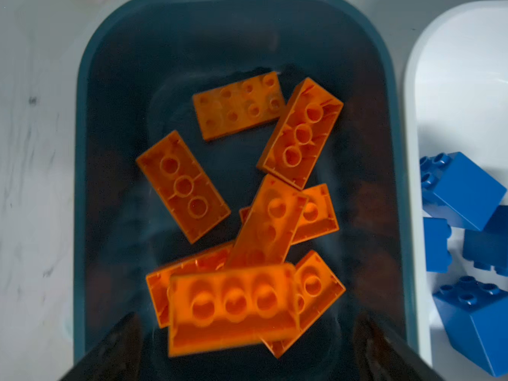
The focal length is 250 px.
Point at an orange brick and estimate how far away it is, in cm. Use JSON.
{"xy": [171, 168], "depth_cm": 17.1}
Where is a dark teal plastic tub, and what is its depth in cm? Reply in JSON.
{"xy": [181, 42], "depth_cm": 16.5}
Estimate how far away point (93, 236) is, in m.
0.126
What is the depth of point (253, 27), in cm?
15.8
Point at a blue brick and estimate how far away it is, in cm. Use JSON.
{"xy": [484, 323], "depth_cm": 15.8}
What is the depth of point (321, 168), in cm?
19.2
